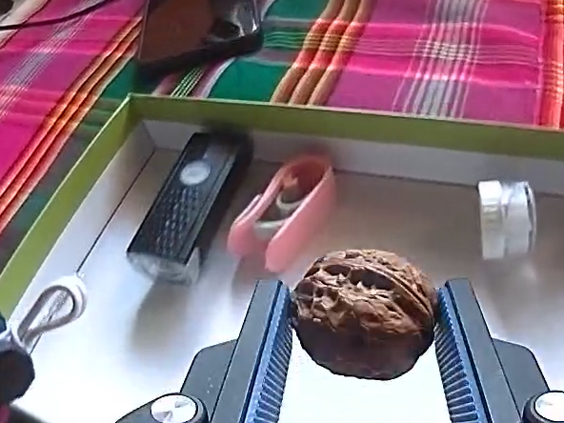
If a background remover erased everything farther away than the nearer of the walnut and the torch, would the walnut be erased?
no

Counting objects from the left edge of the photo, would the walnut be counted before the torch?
no

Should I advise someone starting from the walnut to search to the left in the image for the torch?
yes

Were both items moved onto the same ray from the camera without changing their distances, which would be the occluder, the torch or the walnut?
the walnut

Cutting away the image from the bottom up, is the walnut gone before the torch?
yes

